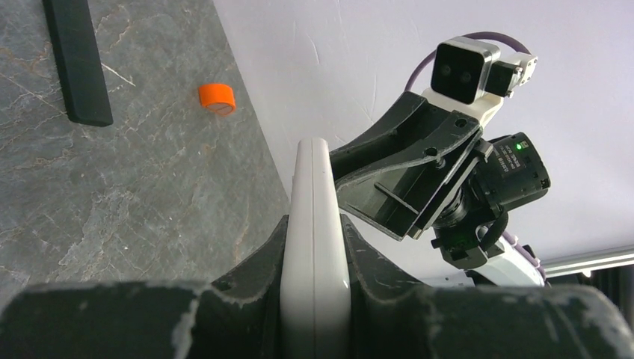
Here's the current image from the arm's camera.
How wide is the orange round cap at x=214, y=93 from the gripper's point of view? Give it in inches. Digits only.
2.1

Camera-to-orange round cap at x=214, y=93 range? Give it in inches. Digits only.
19.9

